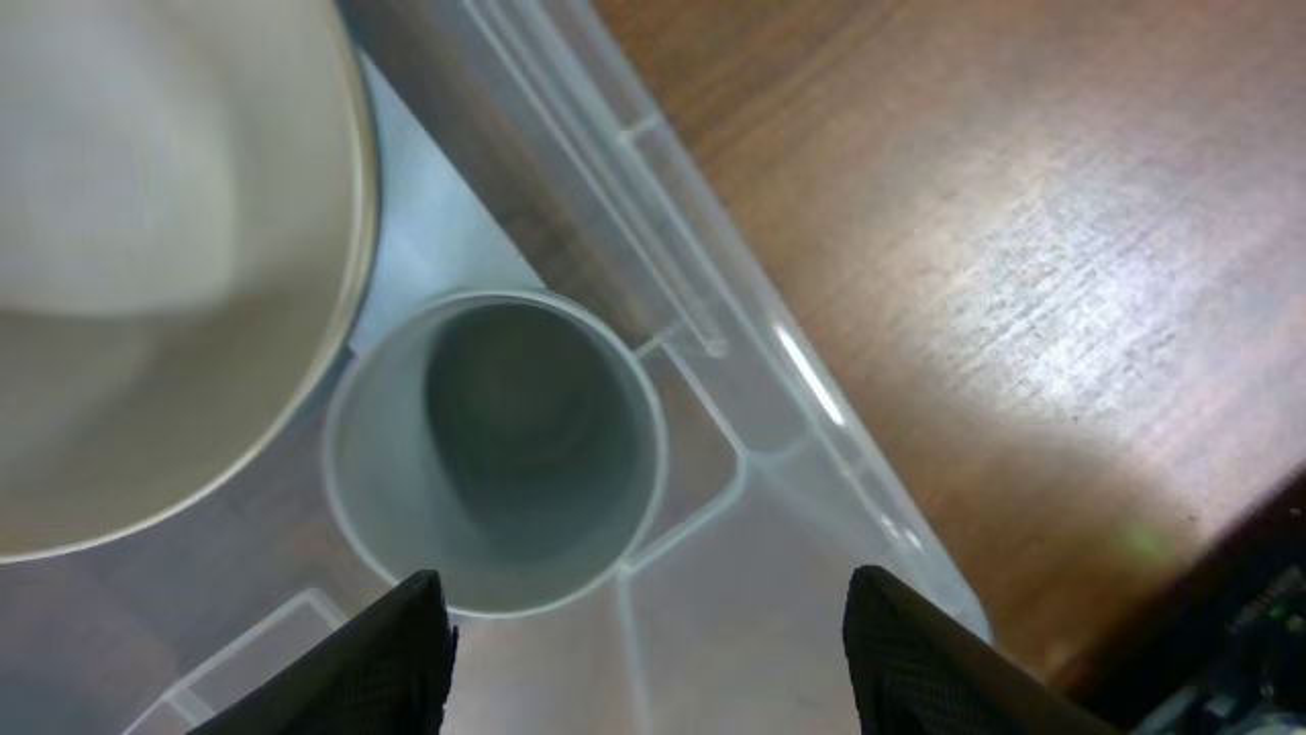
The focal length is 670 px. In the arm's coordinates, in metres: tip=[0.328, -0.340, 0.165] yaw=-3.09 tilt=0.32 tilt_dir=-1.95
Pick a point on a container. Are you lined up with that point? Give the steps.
Container: pixel (556, 197)
Going straight down, the gripper lands at: (594, 381)
Error right in the image ≈ -0.014 m
Error up in the image ≈ 0.071 m
Image right, in the arm's axes = (cos(yaw), sin(yaw)) = (cos(-3.09), sin(-3.09)) = (-0.999, -0.052)
Image up, in the arm's axes = (-sin(yaw), cos(yaw)) = (0.052, -0.999)
Move = error right × image right + error up × image up = -0.014 × (-0.999, -0.052) + 0.071 × (0.052, -0.999) = (0.018, -0.070) m
New position = tip + move = (0.328, -0.340) + (0.018, -0.070) = (0.346, -0.410) m
Distance to move = √(0.018² + (-0.070)²) = 0.072 m
Lined up (within 0.02 m)? 0.072 ≥ 0.02, so no
